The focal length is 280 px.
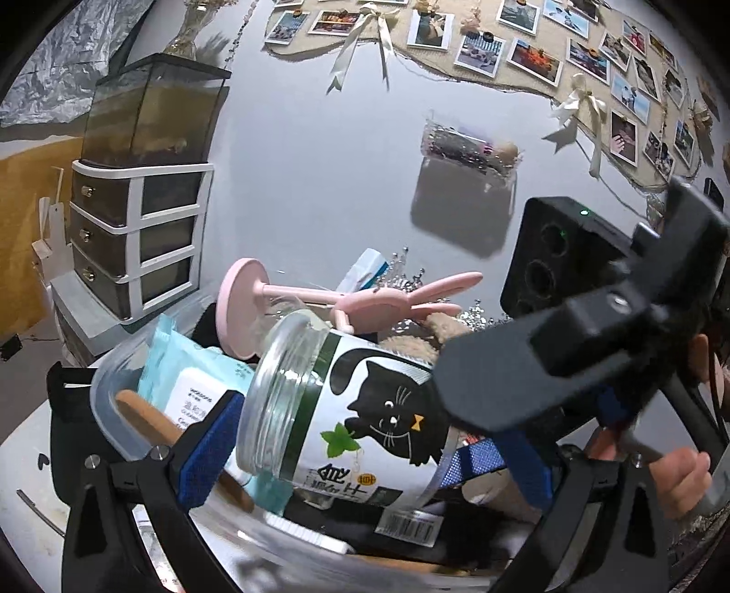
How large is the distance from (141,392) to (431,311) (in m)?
0.249

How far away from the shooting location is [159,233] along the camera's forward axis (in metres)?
0.406

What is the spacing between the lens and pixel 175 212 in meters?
0.415

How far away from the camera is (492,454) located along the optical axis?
0.379 feet

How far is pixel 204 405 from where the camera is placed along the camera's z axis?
0.496 feet

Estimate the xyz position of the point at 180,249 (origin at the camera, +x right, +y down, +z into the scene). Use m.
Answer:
(-0.381, -0.131, 0.485)

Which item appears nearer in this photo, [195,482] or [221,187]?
[195,482]

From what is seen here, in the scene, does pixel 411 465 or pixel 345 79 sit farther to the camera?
pixel 345 79

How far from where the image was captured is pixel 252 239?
1.648 ft

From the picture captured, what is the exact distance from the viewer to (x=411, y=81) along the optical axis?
1.022ft

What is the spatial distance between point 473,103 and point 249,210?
17.02 inches

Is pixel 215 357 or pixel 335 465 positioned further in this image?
pixel 215 357

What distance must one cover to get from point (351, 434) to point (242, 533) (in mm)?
86

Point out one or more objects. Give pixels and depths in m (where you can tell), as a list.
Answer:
- clear plastic jar [365, 411]
- blue wipes pack [192, 379]: 0.155 m
- pink rabbit-shaped stand [365, 297]: 0.221 m
- clear container [103, 392]

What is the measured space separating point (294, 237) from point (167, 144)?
0.997 ft

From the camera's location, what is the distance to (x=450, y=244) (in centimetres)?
40.6

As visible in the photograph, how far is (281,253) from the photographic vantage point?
1.629ft

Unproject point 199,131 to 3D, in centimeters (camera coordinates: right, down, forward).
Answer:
(-31.0, -34.3, 37.8)
